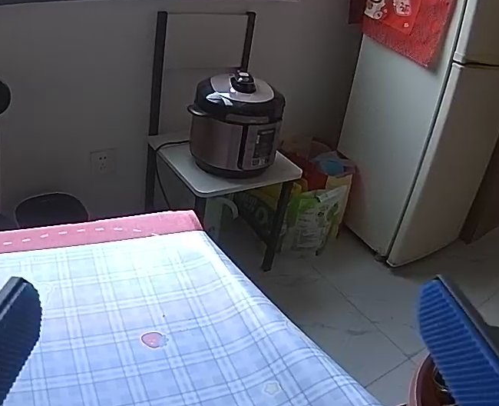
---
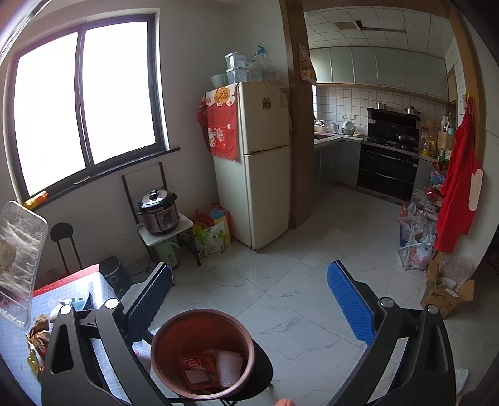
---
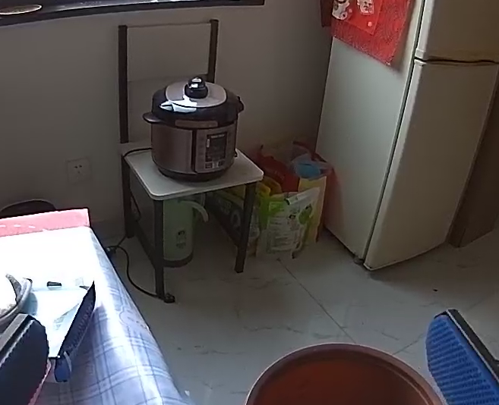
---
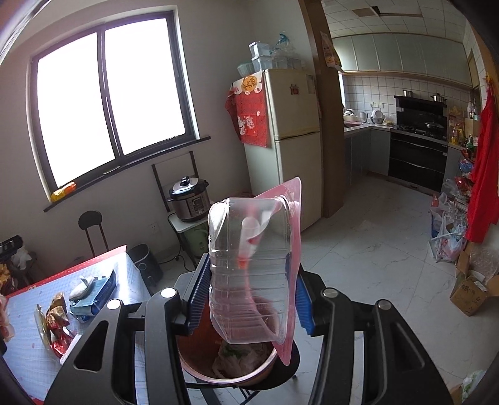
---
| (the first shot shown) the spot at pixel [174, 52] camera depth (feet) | 4.9 |
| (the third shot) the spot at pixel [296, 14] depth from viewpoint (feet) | 5.7 |
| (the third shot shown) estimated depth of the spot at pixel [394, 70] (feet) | 4.8 |
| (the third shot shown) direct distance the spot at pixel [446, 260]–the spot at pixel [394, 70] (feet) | 3.0 |
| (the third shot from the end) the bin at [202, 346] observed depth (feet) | 1.6 |
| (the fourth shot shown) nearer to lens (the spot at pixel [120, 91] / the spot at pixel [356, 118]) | spot at pixel [120, 91] |
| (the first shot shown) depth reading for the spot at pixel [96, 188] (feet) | 5.4 |
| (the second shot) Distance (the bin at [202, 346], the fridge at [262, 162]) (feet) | 4.0 |
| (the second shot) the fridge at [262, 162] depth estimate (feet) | 4.6 |
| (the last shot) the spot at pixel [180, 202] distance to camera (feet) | 4.1 |
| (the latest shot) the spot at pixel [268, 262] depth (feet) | 0.3 |
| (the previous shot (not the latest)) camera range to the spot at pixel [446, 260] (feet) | 6.3 |
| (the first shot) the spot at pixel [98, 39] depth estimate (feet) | 4.4 |
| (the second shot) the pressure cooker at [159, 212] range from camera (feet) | 3.8 |
